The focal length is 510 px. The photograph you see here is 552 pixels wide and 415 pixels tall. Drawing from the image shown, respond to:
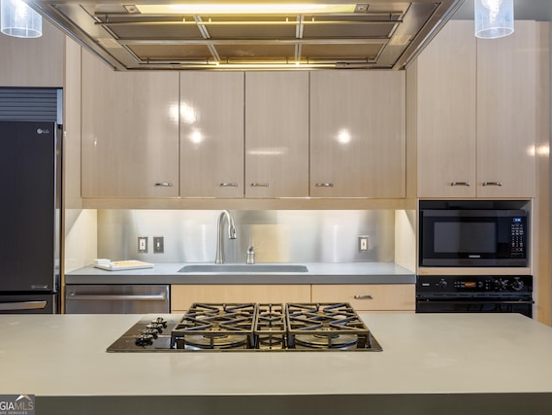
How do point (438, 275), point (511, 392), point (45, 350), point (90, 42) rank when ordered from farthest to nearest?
point (438, 275)
point (90, 42)
point (45, 350)
point (511, 392)

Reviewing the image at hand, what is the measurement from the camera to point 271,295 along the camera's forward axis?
9.66 ft

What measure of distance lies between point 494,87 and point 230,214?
1865mm

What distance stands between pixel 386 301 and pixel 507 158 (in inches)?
43.5

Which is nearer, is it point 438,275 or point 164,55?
point 164,55

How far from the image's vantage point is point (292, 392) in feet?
3.37

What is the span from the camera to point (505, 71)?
2973mm

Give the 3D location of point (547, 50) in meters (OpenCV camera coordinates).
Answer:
(1.61, -0.93, 2.98)

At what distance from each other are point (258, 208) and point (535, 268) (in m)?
1.69

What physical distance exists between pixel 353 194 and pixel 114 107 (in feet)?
5.21

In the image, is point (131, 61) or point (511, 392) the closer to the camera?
point (511, 392)

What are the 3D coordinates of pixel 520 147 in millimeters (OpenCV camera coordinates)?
(1442, -355, 2964)

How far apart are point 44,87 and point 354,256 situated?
2.27 meters

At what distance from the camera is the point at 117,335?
1.51 meters

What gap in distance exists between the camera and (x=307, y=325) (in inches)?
59.7

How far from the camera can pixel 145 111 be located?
125 inches

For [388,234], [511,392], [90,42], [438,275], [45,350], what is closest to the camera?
[511,392]

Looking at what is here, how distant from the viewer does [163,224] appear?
11.7ft

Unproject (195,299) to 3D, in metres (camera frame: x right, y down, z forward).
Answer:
(-0.46, 0.53, 2.93)

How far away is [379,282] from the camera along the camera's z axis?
2.92 m

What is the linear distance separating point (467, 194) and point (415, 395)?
2.17 m

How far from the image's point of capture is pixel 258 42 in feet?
5.14

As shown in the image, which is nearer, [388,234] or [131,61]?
[131,61]
